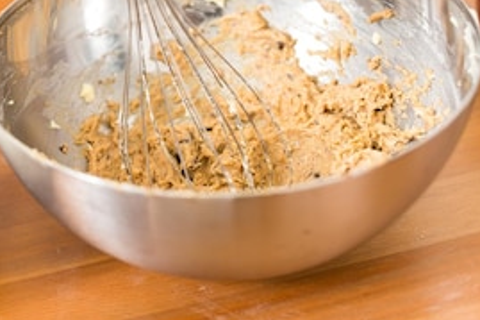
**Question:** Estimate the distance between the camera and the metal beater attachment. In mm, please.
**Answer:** 835 millimetres

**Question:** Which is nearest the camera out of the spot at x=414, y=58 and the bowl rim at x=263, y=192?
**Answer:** the bowl rim at x=263, y=192

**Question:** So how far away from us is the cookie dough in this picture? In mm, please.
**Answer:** 875 millimetres

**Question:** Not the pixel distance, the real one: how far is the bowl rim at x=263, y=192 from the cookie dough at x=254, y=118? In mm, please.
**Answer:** 165 millimetres

